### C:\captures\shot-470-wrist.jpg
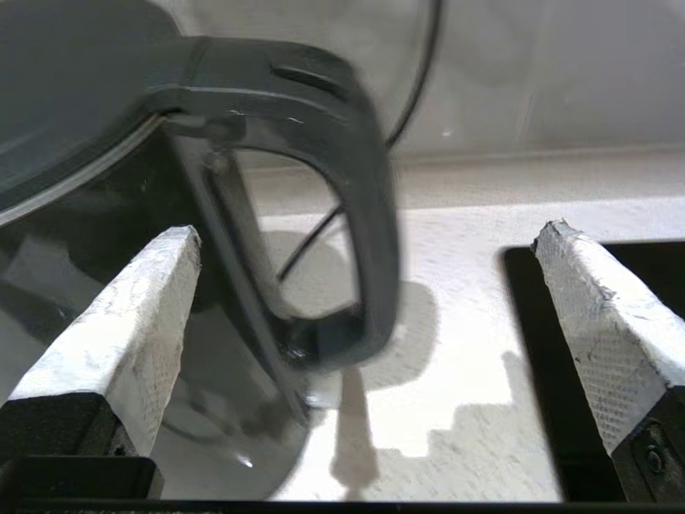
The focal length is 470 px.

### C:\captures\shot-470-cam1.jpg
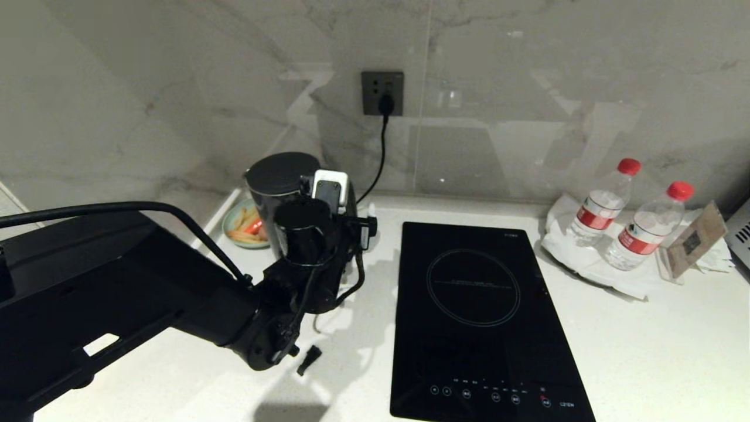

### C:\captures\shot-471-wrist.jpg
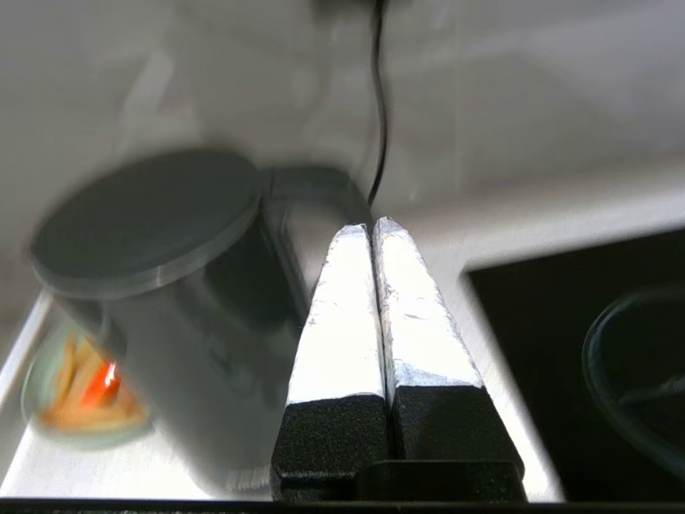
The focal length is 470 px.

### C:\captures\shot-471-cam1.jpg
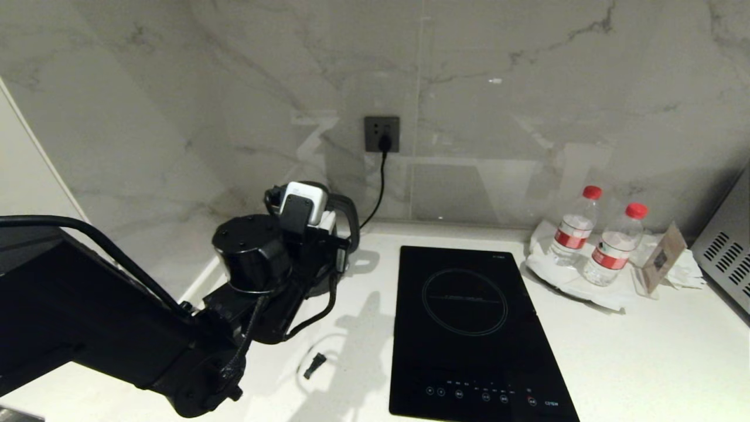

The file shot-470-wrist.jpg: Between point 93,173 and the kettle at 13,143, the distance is two centimetres.
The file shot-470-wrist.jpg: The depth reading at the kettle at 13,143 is eleven centimetres.
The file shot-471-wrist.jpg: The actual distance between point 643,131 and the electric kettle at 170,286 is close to fifty-three centimetres.
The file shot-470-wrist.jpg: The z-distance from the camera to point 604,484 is twenty-seven centimetres.
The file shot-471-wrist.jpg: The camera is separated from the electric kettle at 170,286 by twenty-two centimetres.
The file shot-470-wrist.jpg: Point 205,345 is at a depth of seventeen centimetres.
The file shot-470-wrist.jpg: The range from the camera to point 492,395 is thirty-one centimetres.
